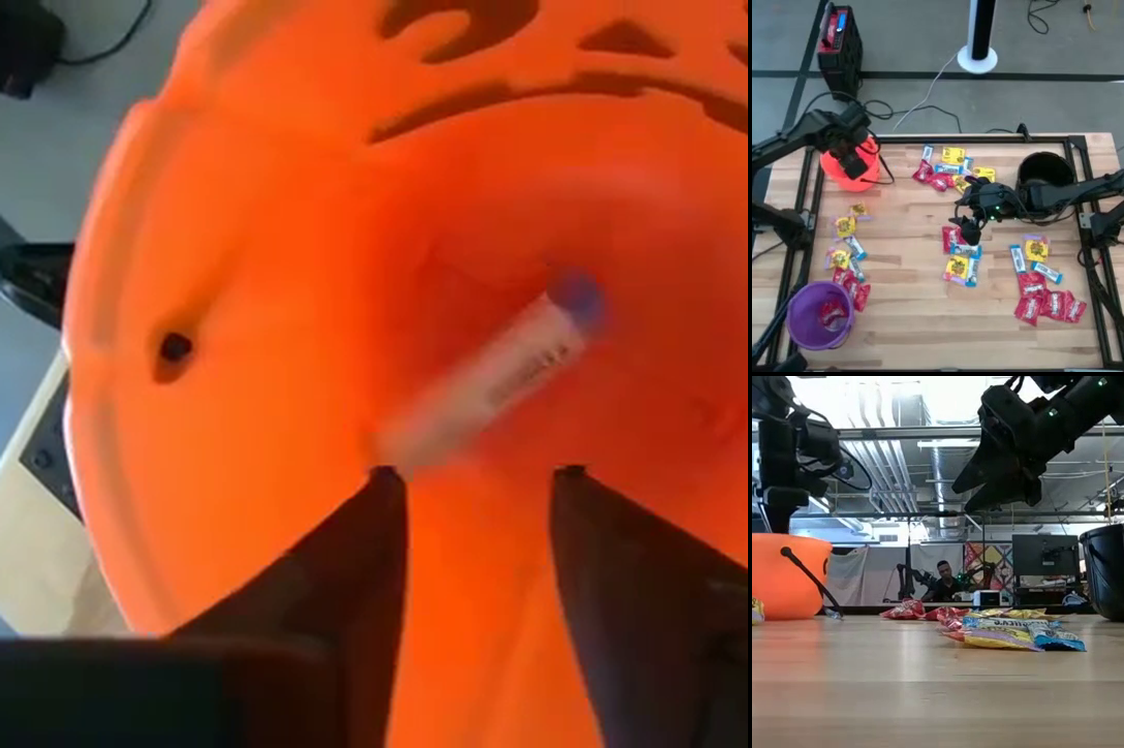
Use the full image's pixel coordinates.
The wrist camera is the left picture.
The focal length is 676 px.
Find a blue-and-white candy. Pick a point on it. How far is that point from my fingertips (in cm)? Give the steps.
Where the fingertips would meet: pixel (481, 498), depth: about 11.0 cm
Blue-and-white candy: pixel (491, 375), depth: about 22.6 cm
Forward = object depth - fingertip depth = 22.6 - 11.0 = 11.6 cm
Right of the fingertips: about 1.4 cm
Down from the fingertips: about -2.1 cm
Distance = sqrt(forward^2 + right^2 + down^2) = sqrt(11.6^2 + 1.4^2 + (-2.1)^2) = 11.9 cm
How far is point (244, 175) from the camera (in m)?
0.143
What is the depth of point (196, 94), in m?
0.114
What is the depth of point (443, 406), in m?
0.225
